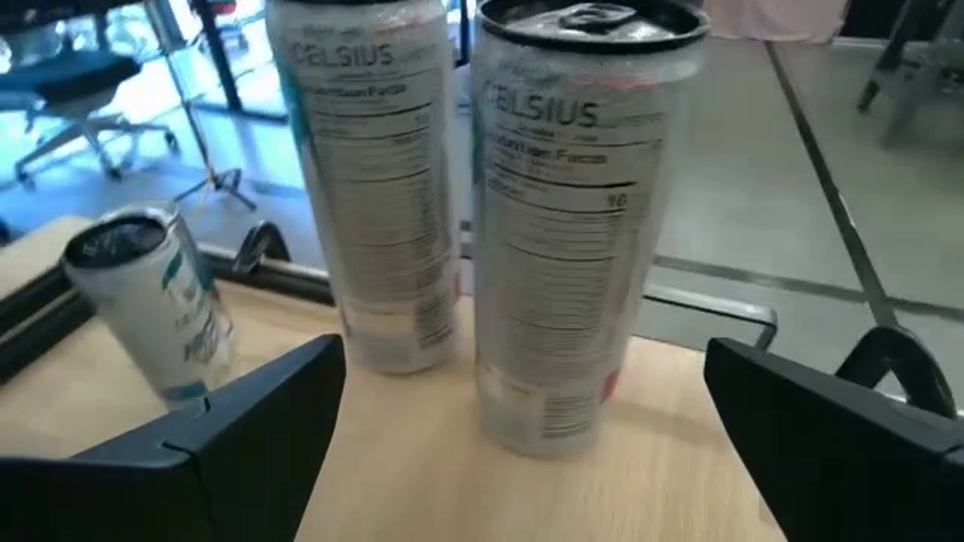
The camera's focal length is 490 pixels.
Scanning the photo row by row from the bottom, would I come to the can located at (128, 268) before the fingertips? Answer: no
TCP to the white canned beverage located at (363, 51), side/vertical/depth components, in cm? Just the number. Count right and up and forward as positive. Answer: [-4.7, 6.5, 5.3]
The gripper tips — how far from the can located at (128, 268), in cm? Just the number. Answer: 27.9
